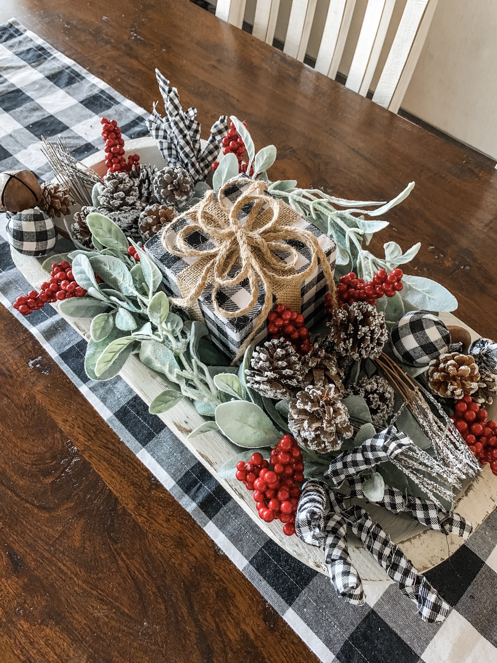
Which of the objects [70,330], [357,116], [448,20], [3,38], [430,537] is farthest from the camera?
[448,20]

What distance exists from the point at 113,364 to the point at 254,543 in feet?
0.72

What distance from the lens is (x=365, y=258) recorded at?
1.59ft

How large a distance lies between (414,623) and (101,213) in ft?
1.62

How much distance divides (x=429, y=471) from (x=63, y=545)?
0.34 metres

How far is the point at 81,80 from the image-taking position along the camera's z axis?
85 cm

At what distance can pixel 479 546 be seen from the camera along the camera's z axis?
470mm

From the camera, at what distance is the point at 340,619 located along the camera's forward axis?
1.42ft

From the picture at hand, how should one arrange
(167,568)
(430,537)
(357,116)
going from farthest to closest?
(357,116) > (167,568) > (430,537)

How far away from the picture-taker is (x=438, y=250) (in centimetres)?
63

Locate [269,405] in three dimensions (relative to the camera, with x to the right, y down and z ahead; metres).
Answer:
(0.02, 0.06, 0.40)

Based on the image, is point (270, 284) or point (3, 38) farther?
point (3, 38)

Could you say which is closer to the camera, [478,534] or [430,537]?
[430,537]

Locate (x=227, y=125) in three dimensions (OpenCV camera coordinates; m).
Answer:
(-0.02, -0.24, 0.57)

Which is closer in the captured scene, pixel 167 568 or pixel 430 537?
pixel 430 537

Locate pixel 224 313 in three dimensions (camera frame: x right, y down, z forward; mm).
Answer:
(-19, -15, 388)

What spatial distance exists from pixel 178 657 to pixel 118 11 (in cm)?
105

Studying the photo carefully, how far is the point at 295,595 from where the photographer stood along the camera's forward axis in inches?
17.4

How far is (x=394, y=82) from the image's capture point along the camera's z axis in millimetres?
795

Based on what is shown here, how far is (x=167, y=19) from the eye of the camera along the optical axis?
91cm

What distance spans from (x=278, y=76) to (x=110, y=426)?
2.07 ft

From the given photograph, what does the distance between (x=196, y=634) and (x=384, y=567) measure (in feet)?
0.61

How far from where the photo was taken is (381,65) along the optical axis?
5.11 ft
